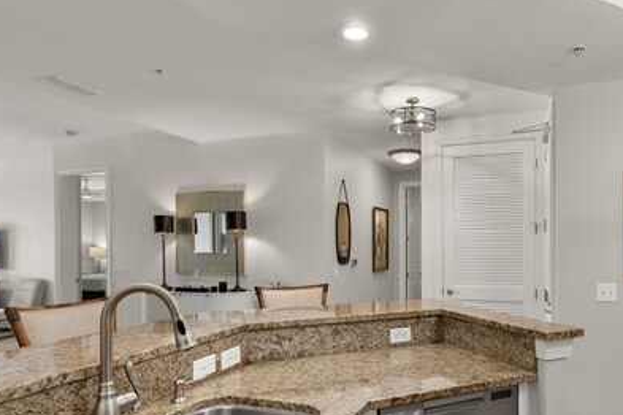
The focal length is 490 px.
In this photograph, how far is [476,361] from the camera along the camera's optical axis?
1.92 meters

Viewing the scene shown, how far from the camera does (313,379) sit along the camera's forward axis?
5.68 feet

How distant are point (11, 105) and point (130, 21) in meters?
2.92

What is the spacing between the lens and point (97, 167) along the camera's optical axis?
6.48 metres

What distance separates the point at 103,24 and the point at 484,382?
270 cm

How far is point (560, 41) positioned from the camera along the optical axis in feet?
7.67

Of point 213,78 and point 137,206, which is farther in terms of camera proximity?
point 137,206

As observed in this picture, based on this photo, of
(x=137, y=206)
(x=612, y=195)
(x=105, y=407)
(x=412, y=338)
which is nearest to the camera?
(x=105, y=407)

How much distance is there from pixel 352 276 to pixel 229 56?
3149 millimetres

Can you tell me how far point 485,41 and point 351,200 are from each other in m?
3.55

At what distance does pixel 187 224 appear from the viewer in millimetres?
5785

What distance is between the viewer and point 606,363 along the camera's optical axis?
2.68 m

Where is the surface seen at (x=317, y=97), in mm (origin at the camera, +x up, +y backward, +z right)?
(874, -4111, 72)

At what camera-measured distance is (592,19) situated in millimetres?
2101

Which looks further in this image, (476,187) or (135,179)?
(135,179)

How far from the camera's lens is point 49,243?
8.02 metres

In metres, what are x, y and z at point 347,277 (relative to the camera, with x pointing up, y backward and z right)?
(-0.82, -5.66, 0.43)

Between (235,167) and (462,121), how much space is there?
258cm

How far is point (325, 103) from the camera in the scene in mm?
4270

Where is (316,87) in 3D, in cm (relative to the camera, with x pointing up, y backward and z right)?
(90, -389, 6)

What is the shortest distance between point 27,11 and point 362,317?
2.32 metres

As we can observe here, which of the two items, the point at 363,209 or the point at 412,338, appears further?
the point at 363,209

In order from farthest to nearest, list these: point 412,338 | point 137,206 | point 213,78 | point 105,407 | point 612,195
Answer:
point 137,206
point 213,78
point 612,195
point 412,338
point 105,407
